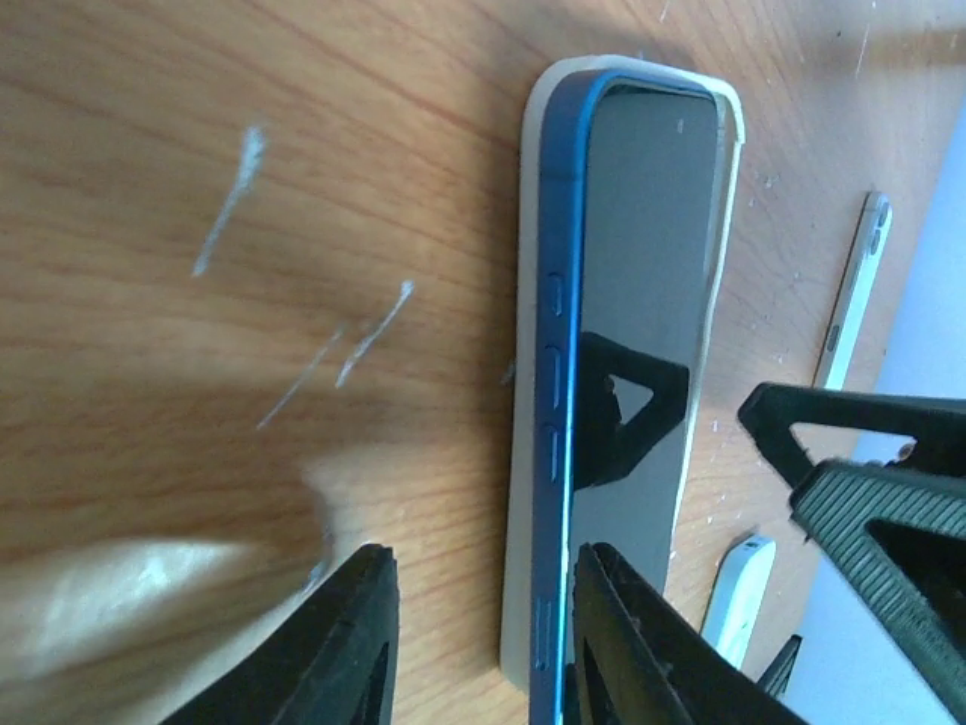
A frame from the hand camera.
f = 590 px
**Should the TCP slide left or right to align with the phone at x=628, y=159?
A) right B) left**
A

**wrist camera: gripper needs up or down to point at the phone at x=628, y=159?
A) up B) down**
A

**Suppose you drive the end effector forward by 0.6in. Would you still come up short of the phone at x=628, y=159?
A) Yes B) No**
A

